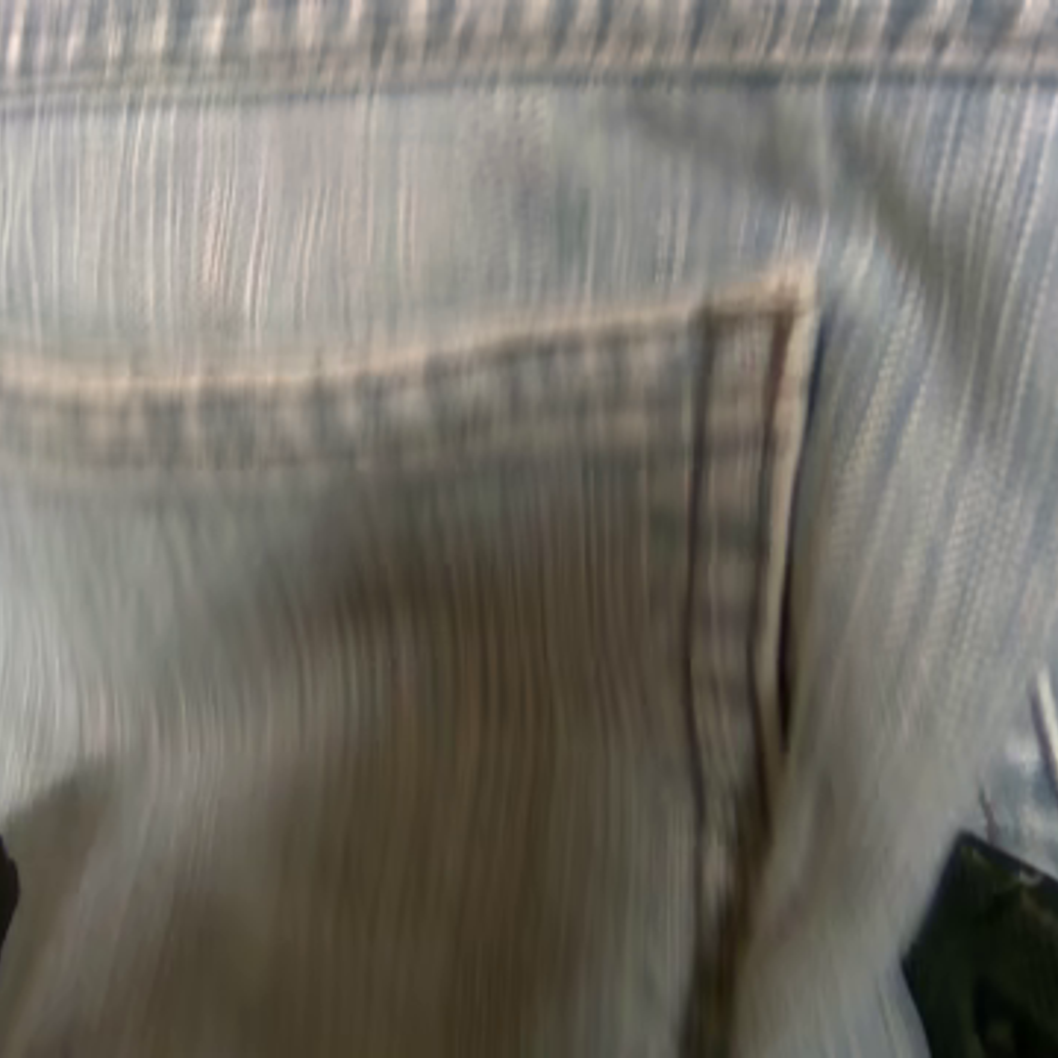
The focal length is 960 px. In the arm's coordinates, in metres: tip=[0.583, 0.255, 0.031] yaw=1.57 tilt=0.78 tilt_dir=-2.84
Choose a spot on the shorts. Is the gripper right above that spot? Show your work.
Shorts: at (310, 589)
Spot straight below the gripper: (460, 868)
Gap right in the image ≈ -0.014 m
Gap up in the image ≈ 0.028 m
Image right, in the arm's axes = (cos(yaw), sin(yaw)) = (cos(1.57), sin(1.57)) = (0.001, 1.000)
Image up, in the arm's axes = (-sin(yaw), cos(yaw)) = (-1.000, 0.001)
Move = gap right × image right + gap up × image up = -0.014 × (0.001, 1.000) + 0.028 × (-1.000, 0.001) = (-0.028, -0.014) m
Goal = tip + move = (0.583, 0.255) + (-0.028, -0.014) = (0.555, 0.241) m
Length of the move = √((-0.028)² + (-0.014)²) = 0.031 m
Lined up (within 0.02 m)? 0.031 ≥ 0.02, so no
